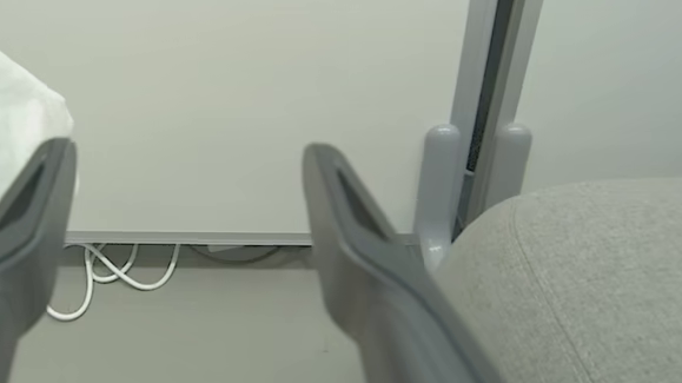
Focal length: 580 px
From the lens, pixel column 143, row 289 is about 78.4 centimeters away.
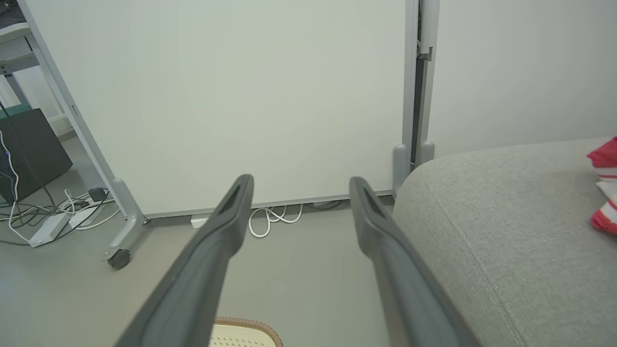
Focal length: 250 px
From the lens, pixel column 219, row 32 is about 59.8 centimeters away.
